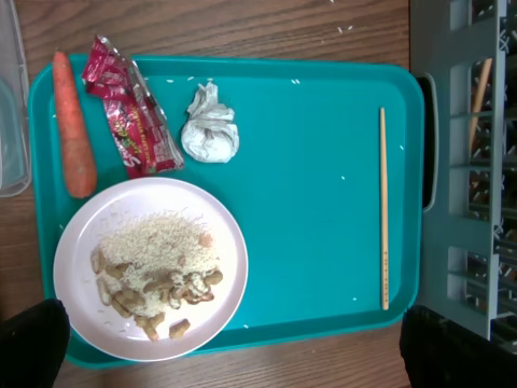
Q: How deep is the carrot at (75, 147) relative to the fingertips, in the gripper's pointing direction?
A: 22 centimeters
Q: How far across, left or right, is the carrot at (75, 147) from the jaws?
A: left: 14 centimeters
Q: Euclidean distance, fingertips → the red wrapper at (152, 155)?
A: 26 centimeters
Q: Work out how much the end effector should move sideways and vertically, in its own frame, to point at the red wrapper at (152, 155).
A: left: 8 centimeters; down: 4 centimeters
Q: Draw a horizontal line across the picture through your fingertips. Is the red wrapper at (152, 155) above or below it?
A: above
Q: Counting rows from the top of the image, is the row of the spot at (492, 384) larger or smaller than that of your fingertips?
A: larger
